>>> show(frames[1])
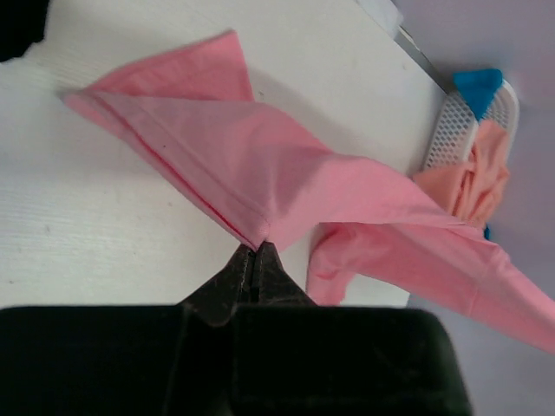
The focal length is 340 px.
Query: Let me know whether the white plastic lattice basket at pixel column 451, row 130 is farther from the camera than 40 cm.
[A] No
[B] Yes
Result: B
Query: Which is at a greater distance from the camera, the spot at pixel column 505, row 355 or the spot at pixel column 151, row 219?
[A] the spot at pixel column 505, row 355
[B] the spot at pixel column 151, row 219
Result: A
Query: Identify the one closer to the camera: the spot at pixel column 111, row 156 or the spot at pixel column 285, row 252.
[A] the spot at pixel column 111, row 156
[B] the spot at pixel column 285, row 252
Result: A
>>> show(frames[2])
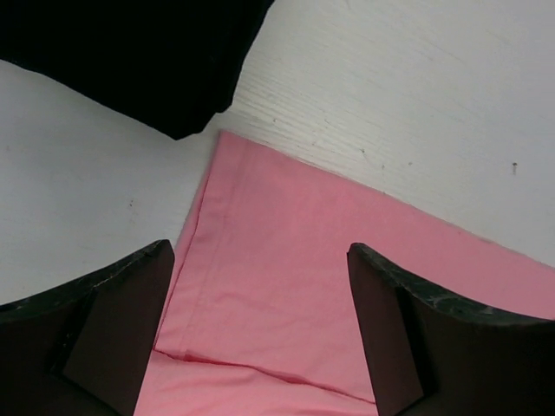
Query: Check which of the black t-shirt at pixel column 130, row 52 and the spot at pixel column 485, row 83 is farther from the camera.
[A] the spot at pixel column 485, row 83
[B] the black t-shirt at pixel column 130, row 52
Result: A
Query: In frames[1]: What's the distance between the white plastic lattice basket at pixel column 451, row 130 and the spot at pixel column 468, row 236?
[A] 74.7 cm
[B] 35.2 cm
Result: B
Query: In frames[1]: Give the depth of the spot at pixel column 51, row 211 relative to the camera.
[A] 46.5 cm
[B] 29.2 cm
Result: B
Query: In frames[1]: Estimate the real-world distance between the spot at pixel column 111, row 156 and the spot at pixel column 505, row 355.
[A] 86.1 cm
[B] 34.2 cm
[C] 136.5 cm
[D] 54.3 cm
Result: A
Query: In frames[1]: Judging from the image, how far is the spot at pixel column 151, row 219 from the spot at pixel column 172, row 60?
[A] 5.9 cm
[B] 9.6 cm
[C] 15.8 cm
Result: C
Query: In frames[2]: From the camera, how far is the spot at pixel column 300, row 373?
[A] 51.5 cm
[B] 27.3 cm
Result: B
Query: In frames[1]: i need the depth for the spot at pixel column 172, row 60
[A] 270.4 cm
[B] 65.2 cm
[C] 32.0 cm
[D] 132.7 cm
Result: C
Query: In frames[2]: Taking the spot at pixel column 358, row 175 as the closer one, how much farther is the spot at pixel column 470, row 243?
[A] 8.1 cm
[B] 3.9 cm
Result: B
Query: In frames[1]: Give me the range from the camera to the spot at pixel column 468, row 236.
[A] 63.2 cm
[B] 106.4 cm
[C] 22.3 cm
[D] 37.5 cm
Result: D
